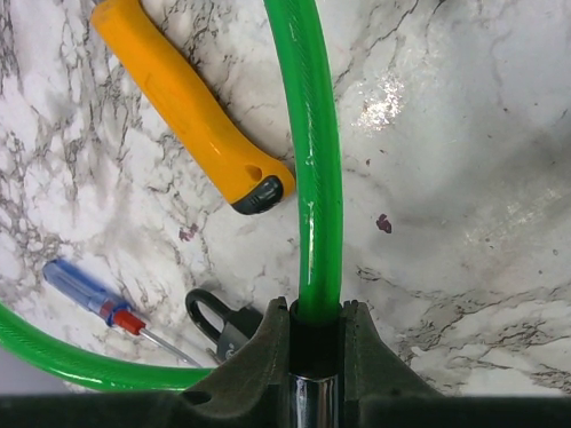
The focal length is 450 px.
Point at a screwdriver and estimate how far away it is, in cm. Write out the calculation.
Position in the image: (252, 180)
Endpoints: (159, 112), (200, 77)
Size in pixels = √((200 - 159)² + (112 - 77)²) = 54 px
Real size ≈ 2.6 cm
Distance from the camera = focal length · real size / size in pixels = 450 · 2.6 / 54 = 21.7 cm
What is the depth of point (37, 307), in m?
0.530
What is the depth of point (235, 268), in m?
0.285
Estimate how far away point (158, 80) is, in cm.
20.6
